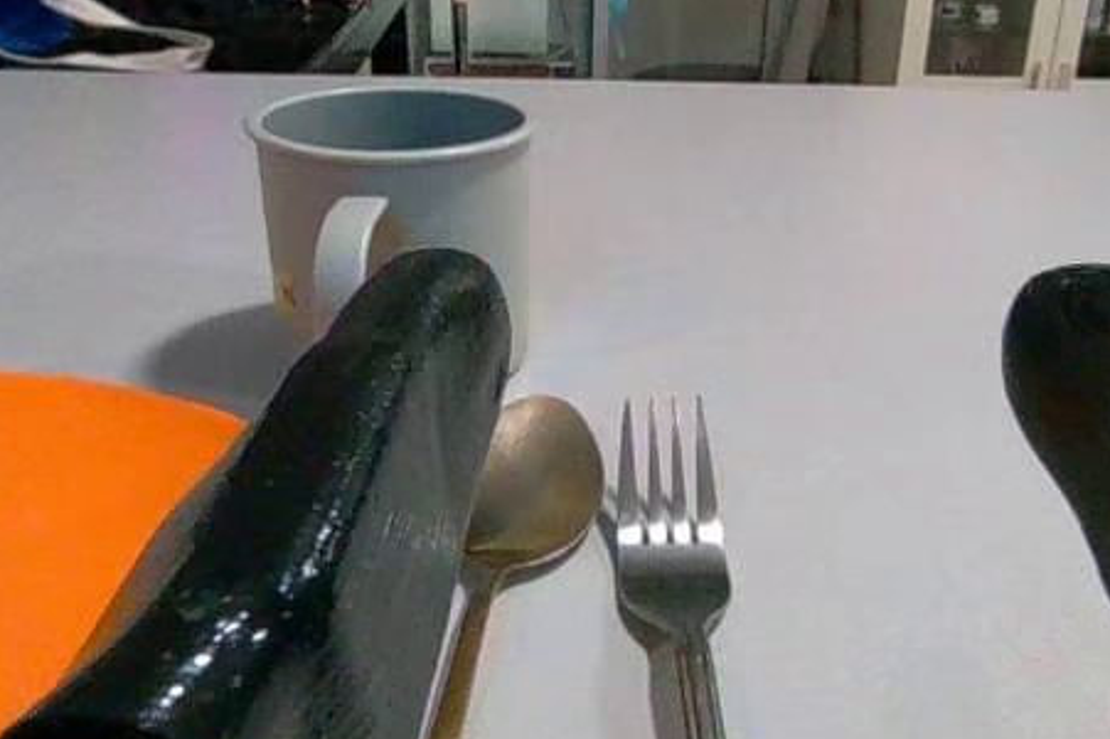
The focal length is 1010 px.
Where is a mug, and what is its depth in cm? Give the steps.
Pixel: (372, 173)
Edges: (267, 224), (528, 229)
Size in pixels = √((528 − 267)² + (229 − 224)²) = 261 px
Real size ≈ 6.9 cm
Depth = focal length × real size / size in pixels = 1010 × 6.9 / 261 = 26.7 cm
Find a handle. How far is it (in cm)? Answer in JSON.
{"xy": [695, 661], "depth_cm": 20.0}
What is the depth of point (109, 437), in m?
0.241
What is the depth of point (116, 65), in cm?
75.1
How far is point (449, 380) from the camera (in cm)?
8.4
